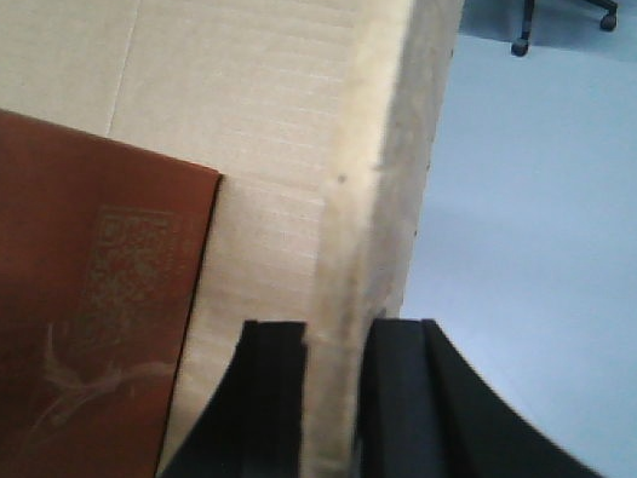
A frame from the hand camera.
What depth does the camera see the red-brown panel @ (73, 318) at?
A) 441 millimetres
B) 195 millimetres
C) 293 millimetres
B) 195 millimetres
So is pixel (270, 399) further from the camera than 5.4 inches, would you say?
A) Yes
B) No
B) No
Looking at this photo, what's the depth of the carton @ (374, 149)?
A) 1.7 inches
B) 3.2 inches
B) 3.2 inches
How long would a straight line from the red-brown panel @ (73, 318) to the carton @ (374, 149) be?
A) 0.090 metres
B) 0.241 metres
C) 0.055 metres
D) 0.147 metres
D) 0.147 metres
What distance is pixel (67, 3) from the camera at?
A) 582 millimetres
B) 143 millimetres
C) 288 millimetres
C) 288 millimetres
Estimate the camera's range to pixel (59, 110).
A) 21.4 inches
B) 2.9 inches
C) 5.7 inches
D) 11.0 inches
D) 11.0 inches
